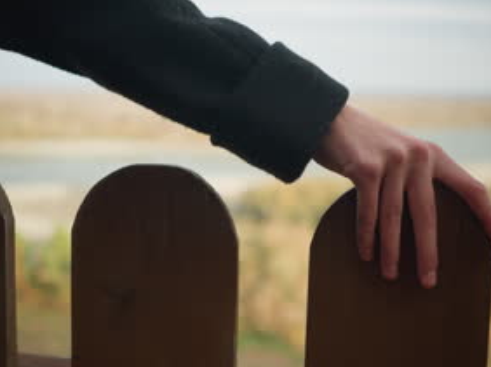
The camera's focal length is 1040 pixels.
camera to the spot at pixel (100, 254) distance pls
875 millimetres or so.
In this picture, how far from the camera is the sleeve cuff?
781 millimetres or so.
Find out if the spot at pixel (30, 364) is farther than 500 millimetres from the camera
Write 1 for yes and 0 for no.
1
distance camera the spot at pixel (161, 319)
Around 875 millimetres.
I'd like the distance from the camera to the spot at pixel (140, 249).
Depth: 868 millimetres.
